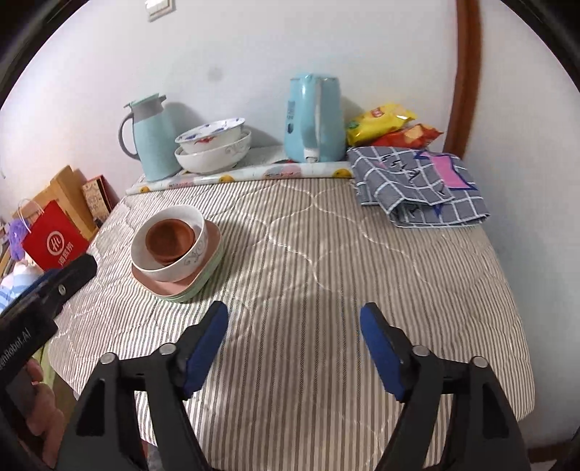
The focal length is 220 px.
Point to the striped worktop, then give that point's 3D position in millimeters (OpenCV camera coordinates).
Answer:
(326, 254), at (47, 11, 323)

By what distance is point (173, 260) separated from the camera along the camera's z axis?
0.869 ft

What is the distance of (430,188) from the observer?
35.9 cm

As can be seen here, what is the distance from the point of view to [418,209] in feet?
1.157

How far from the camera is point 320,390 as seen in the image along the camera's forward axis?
204 millimetres

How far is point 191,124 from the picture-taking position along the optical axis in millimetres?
533

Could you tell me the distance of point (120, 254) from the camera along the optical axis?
0.357m

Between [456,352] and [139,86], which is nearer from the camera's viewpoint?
[456,352]

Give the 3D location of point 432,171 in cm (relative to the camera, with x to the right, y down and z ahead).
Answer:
(27.3, -14.8, 36.3)

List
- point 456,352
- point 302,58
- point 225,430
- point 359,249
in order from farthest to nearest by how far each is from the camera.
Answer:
point 302,58
point 359,249
point 456,352
point 225,430

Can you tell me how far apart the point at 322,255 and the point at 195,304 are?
0.195 metres

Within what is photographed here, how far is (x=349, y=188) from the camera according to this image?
1.391 ft

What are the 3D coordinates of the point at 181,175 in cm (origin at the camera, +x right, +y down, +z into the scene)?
(-29.5, -18.7, 50.7)

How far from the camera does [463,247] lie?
310 mm

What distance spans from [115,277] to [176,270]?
21.3 cm

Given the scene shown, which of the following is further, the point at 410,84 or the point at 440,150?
the point at 440,150

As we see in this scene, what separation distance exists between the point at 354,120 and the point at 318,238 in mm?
345

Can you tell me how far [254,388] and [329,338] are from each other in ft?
0.342
